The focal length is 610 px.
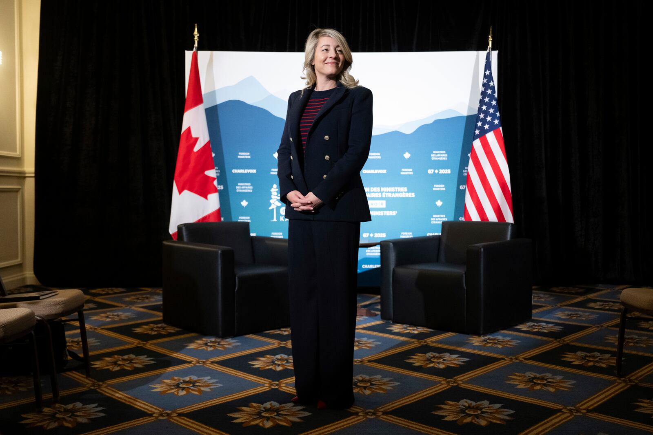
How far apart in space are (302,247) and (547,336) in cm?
213

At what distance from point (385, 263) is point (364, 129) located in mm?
2047

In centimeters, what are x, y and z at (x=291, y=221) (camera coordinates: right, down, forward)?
(-15, 2, 259)

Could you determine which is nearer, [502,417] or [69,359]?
[502,417]

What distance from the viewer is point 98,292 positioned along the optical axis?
568cm

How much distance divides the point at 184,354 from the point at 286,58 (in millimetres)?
3295

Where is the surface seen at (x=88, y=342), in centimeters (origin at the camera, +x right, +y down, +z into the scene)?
(-143, 75, 368)

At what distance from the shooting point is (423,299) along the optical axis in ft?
13.6

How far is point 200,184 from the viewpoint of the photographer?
5.52m

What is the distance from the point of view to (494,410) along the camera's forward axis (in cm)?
252

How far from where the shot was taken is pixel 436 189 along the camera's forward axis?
19.0 ft

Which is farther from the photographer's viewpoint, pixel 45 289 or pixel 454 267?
pixel 45 289

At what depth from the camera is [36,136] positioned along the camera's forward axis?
5953 millimetres

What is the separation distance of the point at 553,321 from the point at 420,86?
8.32 feet

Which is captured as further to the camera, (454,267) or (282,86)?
(282,86)

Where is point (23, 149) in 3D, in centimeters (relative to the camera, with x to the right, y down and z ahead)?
(-298, -67, 602)

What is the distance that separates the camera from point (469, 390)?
9.14ft

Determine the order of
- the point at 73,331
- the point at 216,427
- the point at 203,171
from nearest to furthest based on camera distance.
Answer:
1. the point at 216,427
2. the point at 73,331
3. the point at 203,171

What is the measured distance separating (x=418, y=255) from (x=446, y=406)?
2.03 metres

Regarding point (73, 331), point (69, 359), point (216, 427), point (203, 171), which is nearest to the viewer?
point (216, 427)

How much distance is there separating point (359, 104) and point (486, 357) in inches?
67.4

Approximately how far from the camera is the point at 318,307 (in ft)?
8.21

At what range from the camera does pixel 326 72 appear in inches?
97.1
